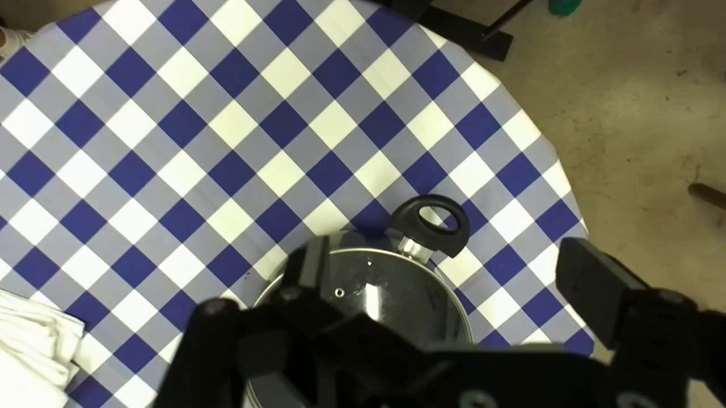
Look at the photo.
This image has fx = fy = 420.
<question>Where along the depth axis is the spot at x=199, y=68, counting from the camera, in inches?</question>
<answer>That's 18.9 in.</answer>
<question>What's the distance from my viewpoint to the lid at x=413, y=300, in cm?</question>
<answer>I'd say 53.6 cm.</answer>
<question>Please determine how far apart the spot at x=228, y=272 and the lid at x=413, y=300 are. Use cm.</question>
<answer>The distance is about 23.9 cm.</answer>
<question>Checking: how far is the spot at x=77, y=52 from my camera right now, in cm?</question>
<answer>Looks like 47.4 cm.</answer>
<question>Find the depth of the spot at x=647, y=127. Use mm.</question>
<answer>Roughly 1260 mm from the viewpoint.</answer>
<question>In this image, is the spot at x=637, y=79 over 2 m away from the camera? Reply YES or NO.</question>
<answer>NO</answer>
